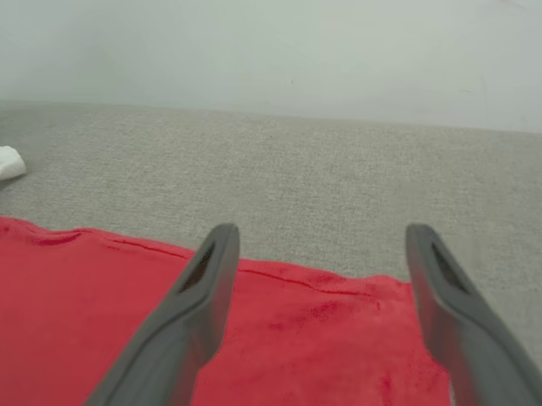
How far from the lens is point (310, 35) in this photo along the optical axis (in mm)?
495

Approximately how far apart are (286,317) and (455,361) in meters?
0.131

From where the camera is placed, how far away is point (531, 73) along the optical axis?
45.0cm

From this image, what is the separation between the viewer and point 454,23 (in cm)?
44.5

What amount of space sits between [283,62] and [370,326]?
0.404m

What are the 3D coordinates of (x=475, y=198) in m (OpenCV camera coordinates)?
(0.133, -0.004, 0.265)

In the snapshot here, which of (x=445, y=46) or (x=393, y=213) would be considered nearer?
(x=393, y=213)

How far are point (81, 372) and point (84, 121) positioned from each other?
0.272 meters

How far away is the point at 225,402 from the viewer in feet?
0.565

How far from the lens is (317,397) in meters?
0.170

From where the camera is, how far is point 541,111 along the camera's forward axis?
0.470 metres

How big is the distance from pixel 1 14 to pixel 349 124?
0.502 meters

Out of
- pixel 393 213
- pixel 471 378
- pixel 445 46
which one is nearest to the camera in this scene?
pixel 471 378

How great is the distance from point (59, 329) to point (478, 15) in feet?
1.543

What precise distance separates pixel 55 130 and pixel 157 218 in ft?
0.588

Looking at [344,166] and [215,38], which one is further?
[215,38]

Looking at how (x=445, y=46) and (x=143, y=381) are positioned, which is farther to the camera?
(x=445, y=46)

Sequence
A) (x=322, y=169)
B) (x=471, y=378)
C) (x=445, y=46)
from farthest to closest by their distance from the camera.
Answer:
(x=445, y=46) → (x=322, y=169) → (x=471, y=378)

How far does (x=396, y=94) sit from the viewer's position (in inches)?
19.97

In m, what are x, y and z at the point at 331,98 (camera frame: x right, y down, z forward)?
(0.076, -0.133, 0.534)

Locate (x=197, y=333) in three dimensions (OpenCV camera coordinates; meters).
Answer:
(-0.014, 0.025, 0.081)

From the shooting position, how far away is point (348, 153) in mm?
322

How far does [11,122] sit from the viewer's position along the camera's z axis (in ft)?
1.350
